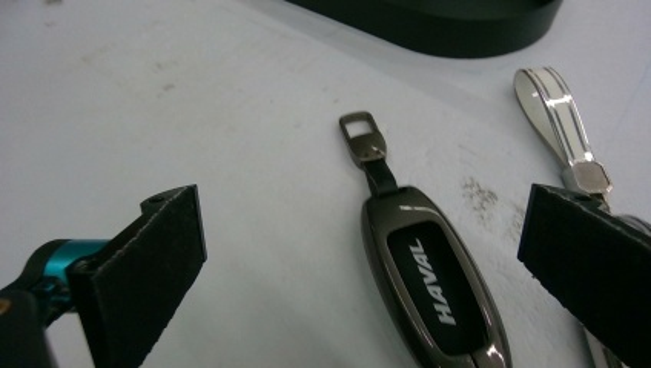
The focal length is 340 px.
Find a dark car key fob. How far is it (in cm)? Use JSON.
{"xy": [439, 302], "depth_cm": 12.8}
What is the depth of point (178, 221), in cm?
8.2
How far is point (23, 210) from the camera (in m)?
0.185
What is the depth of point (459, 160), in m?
0.188
